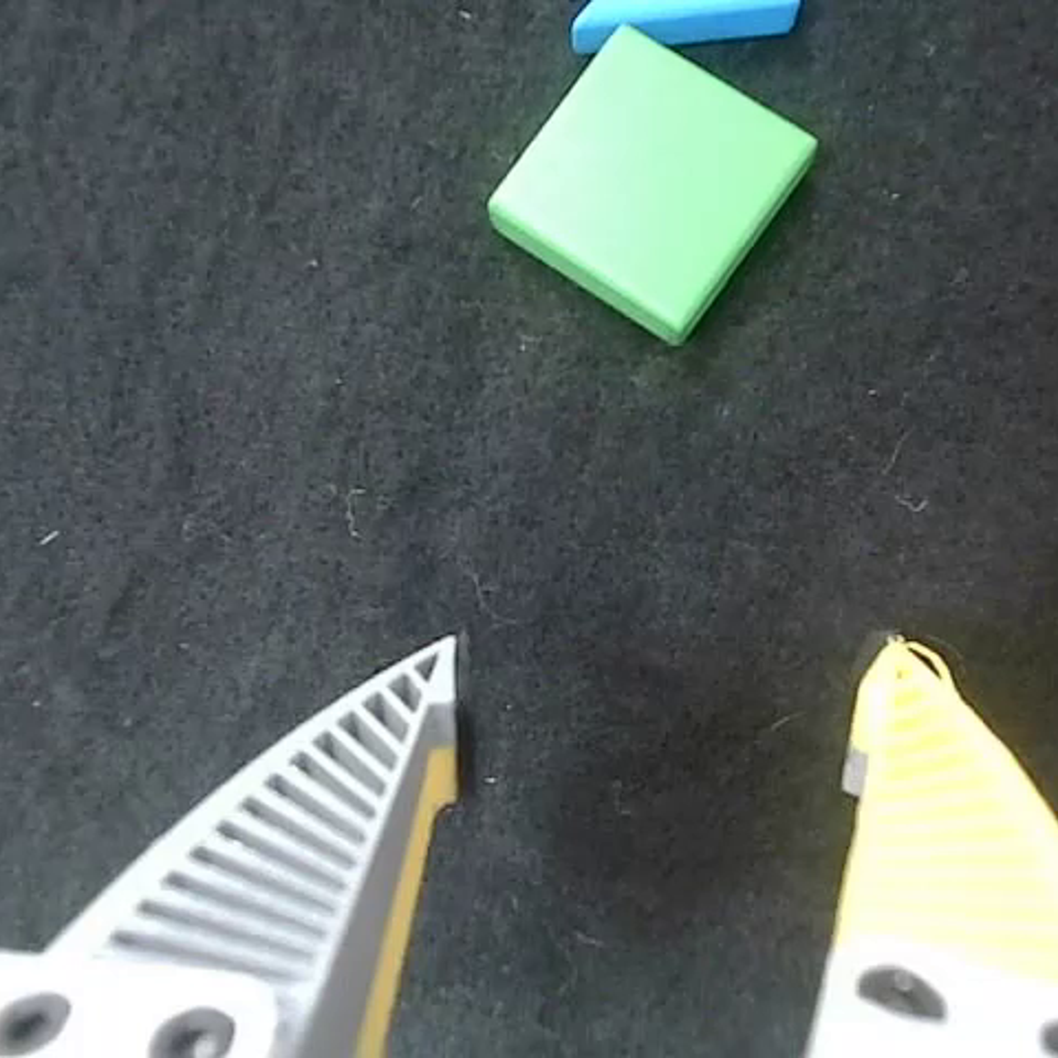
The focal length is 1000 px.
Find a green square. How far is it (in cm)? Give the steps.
Position in the image: (657, 170)
Opposite edges: (581, 284), (718, 79)
Size in pixels = √((718 − 581)² + (284 − 79)²) = 247 px
Actual size ≈ 3.6 cm
Distance from the camera = focal length × actual size ÷ size in pixels = 1000 × 3.6 ÷ 247 = 14.6 cm
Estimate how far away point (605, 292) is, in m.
0.150
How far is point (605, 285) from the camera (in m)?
0.148
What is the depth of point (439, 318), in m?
0.157
